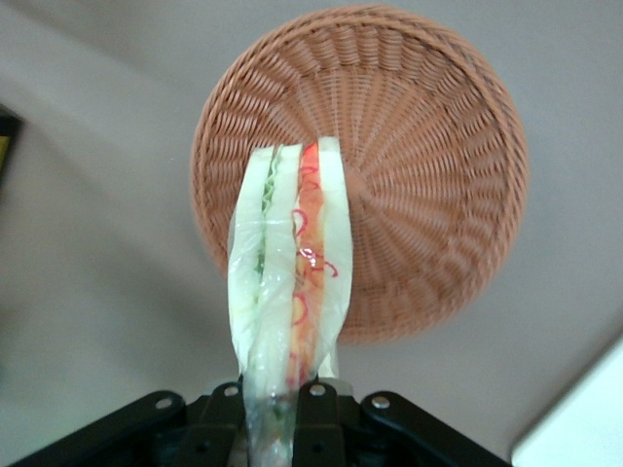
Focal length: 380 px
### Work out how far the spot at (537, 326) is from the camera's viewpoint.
38.9 cm or so.

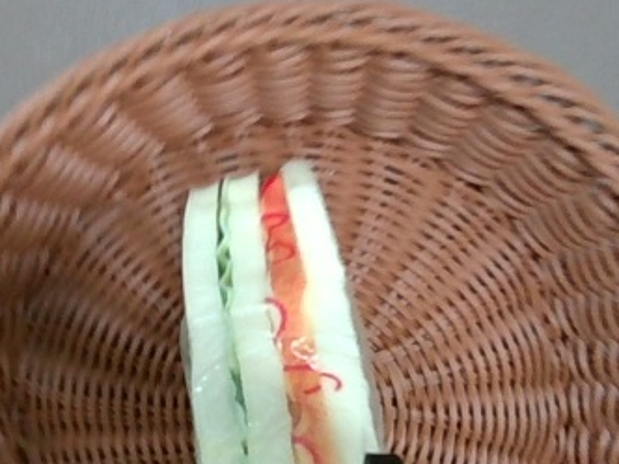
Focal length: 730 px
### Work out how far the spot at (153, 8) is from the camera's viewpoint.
27.7 cm or so.

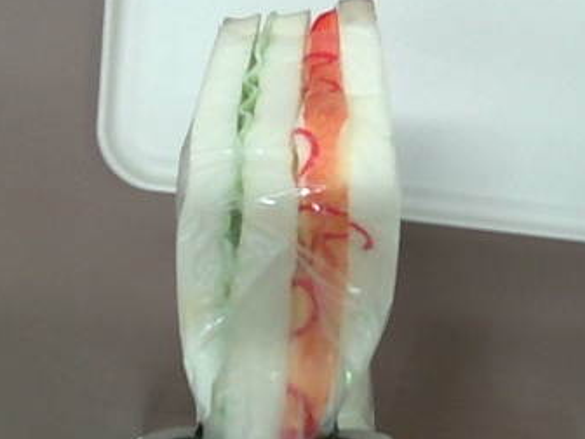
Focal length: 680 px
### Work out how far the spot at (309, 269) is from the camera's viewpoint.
13.5 cm or so.

